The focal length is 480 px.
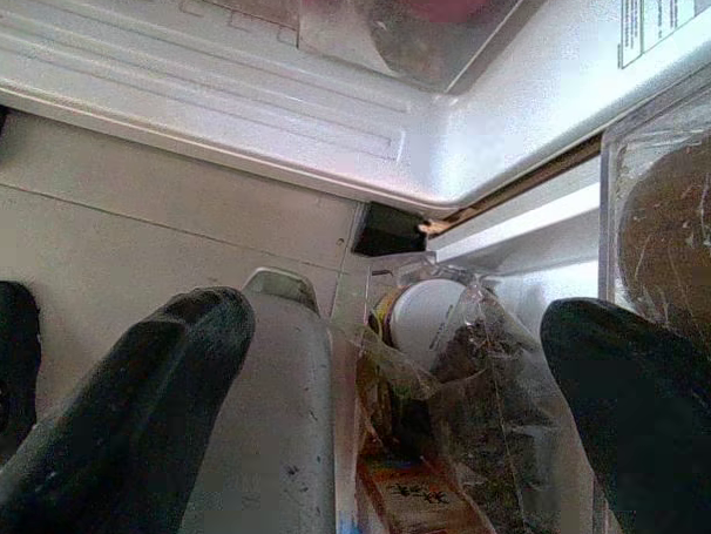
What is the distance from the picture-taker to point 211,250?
58.9 cm

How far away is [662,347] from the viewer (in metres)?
0.073

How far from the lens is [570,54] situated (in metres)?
0.326

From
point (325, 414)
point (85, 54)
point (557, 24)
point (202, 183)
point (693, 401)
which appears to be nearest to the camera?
point (693, 401)

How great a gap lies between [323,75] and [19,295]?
16.91 inches

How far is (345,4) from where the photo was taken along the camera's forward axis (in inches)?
17.36

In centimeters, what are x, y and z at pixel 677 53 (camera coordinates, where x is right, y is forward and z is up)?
(16.0, 23.4, 10.6)

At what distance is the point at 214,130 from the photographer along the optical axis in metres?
0.501

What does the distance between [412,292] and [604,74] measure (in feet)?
0.700

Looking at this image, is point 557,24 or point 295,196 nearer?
point 557,24

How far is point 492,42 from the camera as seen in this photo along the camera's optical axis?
442 millimetres

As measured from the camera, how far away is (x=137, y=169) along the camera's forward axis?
0.577 m

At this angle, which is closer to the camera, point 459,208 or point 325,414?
point 325,414

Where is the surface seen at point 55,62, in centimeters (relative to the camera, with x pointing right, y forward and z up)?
(-30.7, 48.0, 20.9)

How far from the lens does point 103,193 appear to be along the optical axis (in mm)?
572

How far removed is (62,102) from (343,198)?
12.82 inches

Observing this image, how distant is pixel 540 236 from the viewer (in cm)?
33.4

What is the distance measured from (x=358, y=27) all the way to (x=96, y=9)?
0.900 feet

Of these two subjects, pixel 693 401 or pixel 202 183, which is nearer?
pixel 693 401

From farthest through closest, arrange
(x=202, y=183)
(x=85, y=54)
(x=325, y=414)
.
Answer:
(x=202, y=183)
(x=85, y=54)
(x=325, y=414)

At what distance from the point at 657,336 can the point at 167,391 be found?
0.075 metres

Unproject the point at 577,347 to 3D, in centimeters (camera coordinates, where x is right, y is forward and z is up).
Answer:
(4.3, 9.1, -1.6)

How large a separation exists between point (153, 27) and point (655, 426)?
0.568 metres
